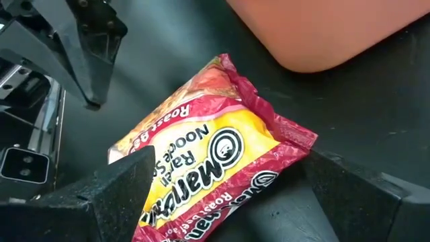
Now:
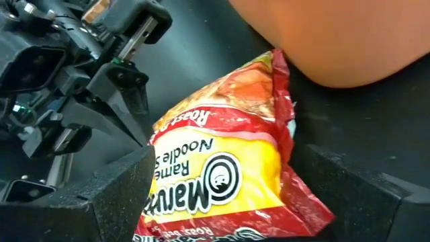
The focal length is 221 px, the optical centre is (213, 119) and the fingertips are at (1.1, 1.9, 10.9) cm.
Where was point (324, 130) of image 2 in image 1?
[287, 106]
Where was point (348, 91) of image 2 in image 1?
[308, 76]
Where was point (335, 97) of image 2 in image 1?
[299, 82]
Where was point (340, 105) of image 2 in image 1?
[301, 87]
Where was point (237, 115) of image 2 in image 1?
[216, 98]
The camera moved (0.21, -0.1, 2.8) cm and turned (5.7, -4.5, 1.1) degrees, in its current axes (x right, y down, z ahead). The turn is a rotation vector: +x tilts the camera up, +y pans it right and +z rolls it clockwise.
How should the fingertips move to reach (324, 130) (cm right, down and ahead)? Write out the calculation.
In image 1: (287, 106)
Lens distortion: small, but there's too little parallax to triangulate reliably
Depth: about 12.6 cm
Right of the camera = (x - centre x) * depth / focal length = (324 - 213) * 12.6 / 221 = 6.3 cm
Down from the camera = (y - centre y) * depth / focal length = (130 - 119) * 12.6 / 221 = 0.6 cm
Offset = (right, down, depth) - fingertips = (6.3, 0.6, 12.6) - (1.1, 1.9, 10.9) = (5.2, -1.3, 1.7) cm
Between the fingers? no
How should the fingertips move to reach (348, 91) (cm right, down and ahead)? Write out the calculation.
In image 1: (308, 76)
Lens distortion: small
Without the rotation = (308, 76) rotated by (-5.7, 4.5, -1.1) degrees = (327, 95)
Disparity in x = 327 - 348 = -21 px
Pixels from centre = 327 - 213 = 114 px
Depth = (focal length * move right - pixels from centre * move ahead) / disparity = (221 * 0.21 - 114 * 2.8) / (-21) = (46.41 - 319.2) / (-21) = -272.79 / (-21) = 13.0 cm
Right of the camera = (x - centre x) * depth / focal length = (348 - 213) * 13.0 / 221 = 7.9 cm
Down from the camera = (y - centre y) * depth / focal length = (91 - 119) * 13.0 / 221 = -1.6 cm
Offset = (right, down, depth) - fingertips = (7.9, -1.6, 13.0) - (1.1, 1.9, 10.9) = (6.8, -3.5, 2.1) cm
Between the fingers? no
